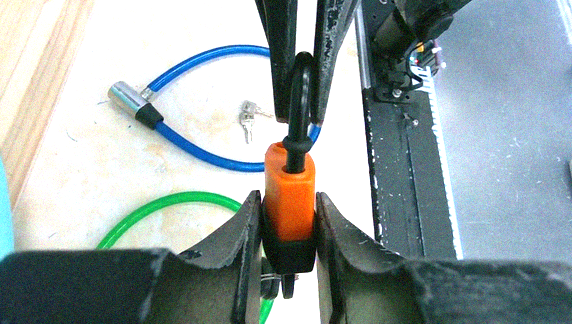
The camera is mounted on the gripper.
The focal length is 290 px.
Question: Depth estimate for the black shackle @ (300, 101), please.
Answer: The black shackle @ (300, 101) appears at a camera distance of 3.9 inches.

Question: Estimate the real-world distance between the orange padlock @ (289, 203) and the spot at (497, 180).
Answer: In the real scene, the orange padlock @ (289, 203) and the spot at (497, 180) are separated by 19.2 inches, point to point.

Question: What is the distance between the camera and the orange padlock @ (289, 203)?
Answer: The scene depth at the orange padlock @ (289, 203) is 4.1 inches.

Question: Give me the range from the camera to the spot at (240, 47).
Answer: Relative to the camera, the spot at (240, 47) sits at a depth of 15.4 inches.

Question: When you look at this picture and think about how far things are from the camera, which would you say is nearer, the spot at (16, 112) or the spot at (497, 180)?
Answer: Of the spot at (16, 112) and the spot at (497, 180), nearest the camera position is the spot at (16, 112).

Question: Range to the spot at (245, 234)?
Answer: The depth of the spot at (245, 234) is 3.6 inches.

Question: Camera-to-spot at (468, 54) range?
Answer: Looking through the camera, the spot at (468, 54) is about 20.7 inches away.

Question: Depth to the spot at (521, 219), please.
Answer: The camera sees the spot at (521, 219) at a depth of 17.9 inches.

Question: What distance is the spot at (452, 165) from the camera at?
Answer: Measured from the camera, the spot at (452, 165) is 17.5 inches away.

